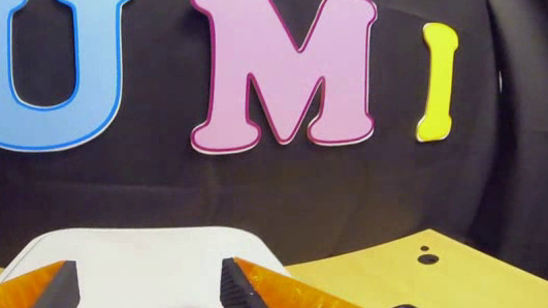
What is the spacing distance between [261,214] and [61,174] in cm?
37.5

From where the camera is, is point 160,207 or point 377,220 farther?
point 377,220

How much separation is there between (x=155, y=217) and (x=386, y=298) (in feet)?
1.67

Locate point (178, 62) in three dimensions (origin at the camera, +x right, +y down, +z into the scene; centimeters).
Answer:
(-14.1, -15.7, 46.4)

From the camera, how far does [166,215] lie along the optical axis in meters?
0.56

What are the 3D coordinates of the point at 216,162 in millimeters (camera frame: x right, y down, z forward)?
(-97, 17, 551)

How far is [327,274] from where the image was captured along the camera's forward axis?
70.5cm

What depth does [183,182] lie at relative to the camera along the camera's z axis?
0.54m

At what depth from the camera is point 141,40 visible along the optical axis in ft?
1.41

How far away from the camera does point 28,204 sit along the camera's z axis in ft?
1.43

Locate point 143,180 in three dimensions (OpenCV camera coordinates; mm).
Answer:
(-210, 53, 510)

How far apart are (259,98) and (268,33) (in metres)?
0.12

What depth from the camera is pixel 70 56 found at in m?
0.39

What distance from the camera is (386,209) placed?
2.548 ft

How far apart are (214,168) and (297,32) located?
0.30 m

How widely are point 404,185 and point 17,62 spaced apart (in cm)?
84.3

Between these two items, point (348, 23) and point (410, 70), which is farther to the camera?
point (410, 70)

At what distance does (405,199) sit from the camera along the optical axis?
0.79 meters

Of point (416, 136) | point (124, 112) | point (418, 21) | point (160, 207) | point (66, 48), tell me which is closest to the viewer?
point (66, 48)

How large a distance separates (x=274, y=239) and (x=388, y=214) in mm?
311

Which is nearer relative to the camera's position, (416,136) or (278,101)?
(278,101)

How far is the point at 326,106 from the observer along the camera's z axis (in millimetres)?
597

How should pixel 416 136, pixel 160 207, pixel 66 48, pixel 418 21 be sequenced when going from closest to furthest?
pixel 66 48 < pixel 160 207 < pixel 418 21 < pixel 416 136
